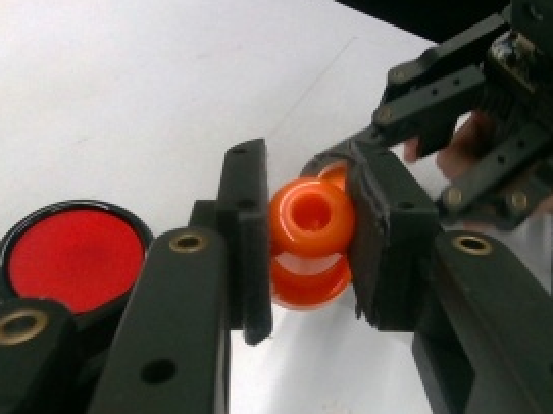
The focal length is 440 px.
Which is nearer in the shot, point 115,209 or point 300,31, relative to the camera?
point 115,209

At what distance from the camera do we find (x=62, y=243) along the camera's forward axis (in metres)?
0.198

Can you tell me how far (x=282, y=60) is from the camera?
37.0cm

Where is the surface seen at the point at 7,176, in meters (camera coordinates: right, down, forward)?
(-0.141, -0.016, 0.230)

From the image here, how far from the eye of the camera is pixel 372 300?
0.084 meters

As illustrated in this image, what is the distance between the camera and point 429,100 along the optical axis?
0.609 feet

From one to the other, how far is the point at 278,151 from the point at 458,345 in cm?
22.8

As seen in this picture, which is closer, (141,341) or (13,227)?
(141,341)

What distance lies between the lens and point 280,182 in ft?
0.897

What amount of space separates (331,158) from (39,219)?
13.5 centimetres

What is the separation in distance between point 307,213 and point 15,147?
211 millimetres

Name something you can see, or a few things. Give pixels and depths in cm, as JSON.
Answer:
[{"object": "orange bottle", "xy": [311, 243], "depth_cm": 9.8}]

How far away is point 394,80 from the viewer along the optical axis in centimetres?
19.4

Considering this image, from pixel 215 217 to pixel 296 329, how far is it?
0.142m

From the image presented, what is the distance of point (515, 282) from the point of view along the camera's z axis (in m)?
0.064

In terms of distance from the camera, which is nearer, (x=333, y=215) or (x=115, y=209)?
(x=333, y=215)

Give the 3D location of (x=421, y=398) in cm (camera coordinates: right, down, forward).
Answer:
(6.7, 8.8, 20.0)

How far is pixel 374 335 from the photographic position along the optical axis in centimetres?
21.7
